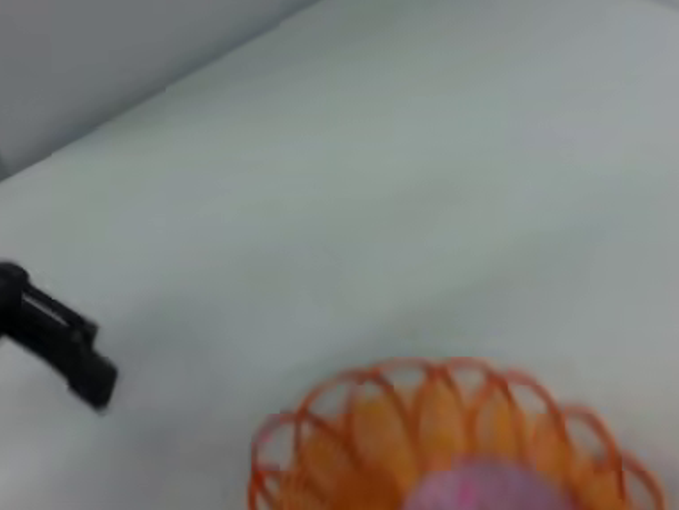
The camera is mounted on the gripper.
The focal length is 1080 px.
basket visible? Format: JSON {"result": true}
Please tell me the depth of the surface at (157, 391) as seen from the camera. (Unit: inches) A rough figure will do. Format: JSON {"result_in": 21}
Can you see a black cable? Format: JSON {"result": false}
